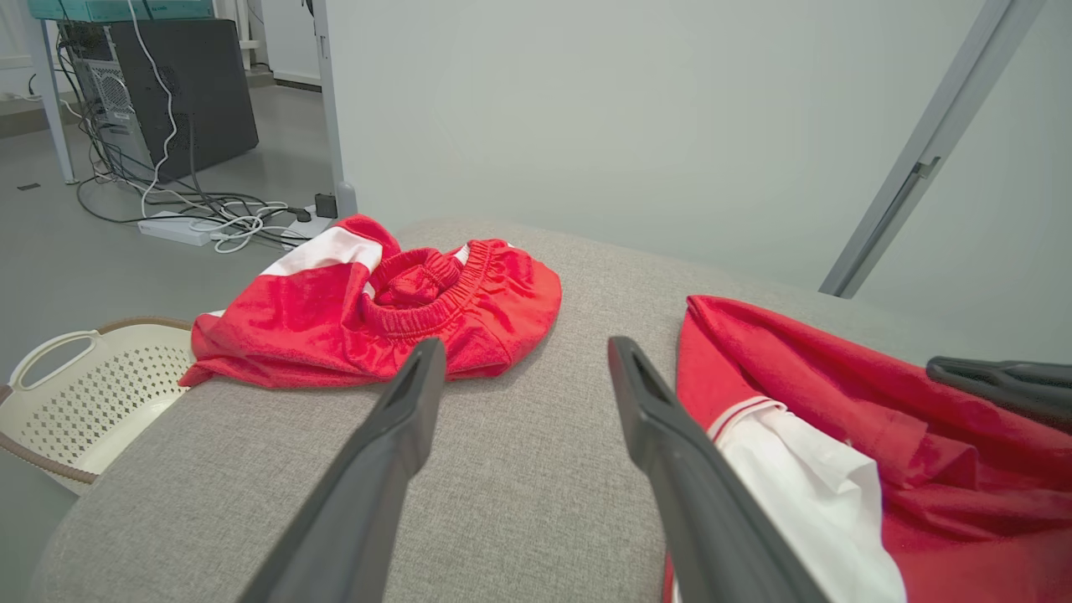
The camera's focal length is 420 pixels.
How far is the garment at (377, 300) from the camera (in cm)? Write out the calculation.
Real span ≈ 22.2 cm
Edge pixels: (231, 303), (560, 297)
Span in the image = √((560 - 231)² + (303 - 297)²) = 329 px
Depth = focal length · real span / span in the image = 420 · 22.2 / 329 = 28.3 cm
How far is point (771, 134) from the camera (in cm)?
61.1
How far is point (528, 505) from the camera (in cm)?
20.5
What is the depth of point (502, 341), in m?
0.25
